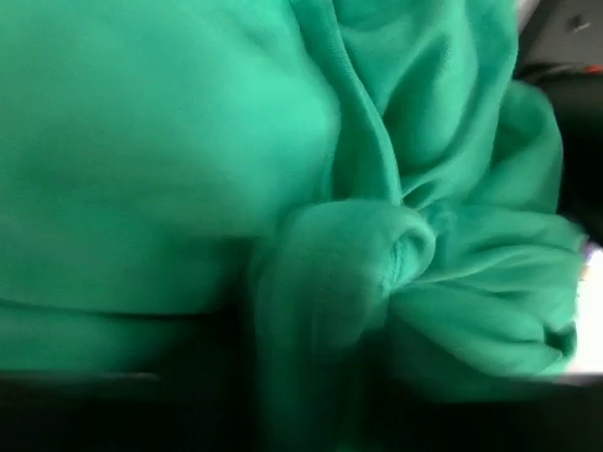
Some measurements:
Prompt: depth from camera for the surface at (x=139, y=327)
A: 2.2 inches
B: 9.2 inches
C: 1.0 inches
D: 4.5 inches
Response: D

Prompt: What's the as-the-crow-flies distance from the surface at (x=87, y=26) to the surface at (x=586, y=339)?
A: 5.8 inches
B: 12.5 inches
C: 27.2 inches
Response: B

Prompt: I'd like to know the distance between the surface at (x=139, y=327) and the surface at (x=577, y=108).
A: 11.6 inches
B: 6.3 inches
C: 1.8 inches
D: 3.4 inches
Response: B

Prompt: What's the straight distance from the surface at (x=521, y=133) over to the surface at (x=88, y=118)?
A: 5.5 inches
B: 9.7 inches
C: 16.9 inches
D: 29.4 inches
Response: A

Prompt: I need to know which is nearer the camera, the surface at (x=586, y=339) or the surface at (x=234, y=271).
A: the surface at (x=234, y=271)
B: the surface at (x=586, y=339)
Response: A

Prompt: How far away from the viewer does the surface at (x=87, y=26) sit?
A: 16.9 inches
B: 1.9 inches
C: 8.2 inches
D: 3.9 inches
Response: D

